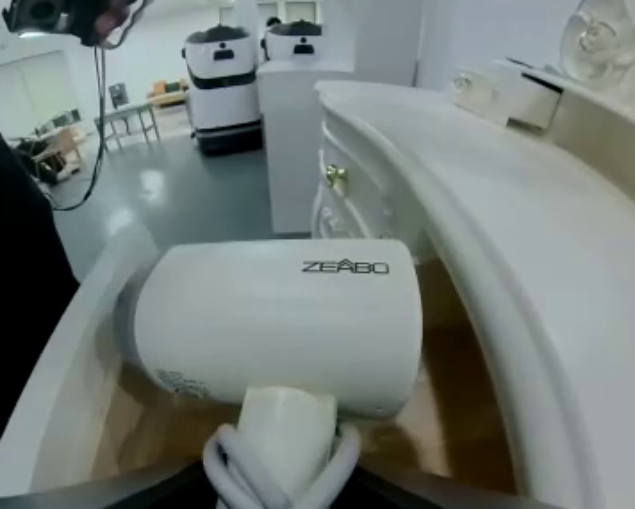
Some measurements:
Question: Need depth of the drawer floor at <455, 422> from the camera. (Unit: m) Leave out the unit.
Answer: 0.177

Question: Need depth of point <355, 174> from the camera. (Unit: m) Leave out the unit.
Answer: 0.332

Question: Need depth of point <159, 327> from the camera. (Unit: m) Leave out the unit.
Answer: 0.088

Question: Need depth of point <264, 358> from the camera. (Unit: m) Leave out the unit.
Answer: 0.088

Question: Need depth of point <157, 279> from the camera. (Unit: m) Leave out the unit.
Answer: 0.096

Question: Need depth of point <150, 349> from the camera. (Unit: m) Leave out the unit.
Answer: 0.087

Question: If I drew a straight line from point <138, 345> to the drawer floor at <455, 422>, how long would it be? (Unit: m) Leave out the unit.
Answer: 0.228

